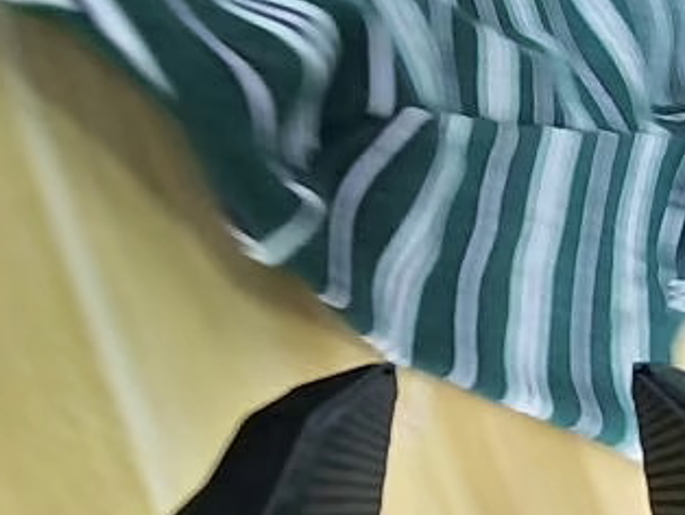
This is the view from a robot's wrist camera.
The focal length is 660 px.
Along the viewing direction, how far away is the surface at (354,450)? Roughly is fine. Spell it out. Eight centimetres.
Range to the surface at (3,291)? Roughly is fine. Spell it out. Fourteen centimetres.
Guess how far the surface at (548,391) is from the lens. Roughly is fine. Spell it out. Nineteen centimetres.
